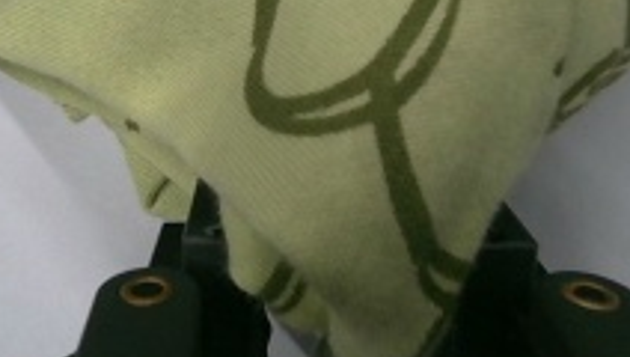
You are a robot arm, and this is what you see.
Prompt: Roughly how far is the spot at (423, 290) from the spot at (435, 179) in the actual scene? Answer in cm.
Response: 1.1 cm

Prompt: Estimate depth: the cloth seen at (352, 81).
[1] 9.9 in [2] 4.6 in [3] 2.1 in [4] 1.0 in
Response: 3

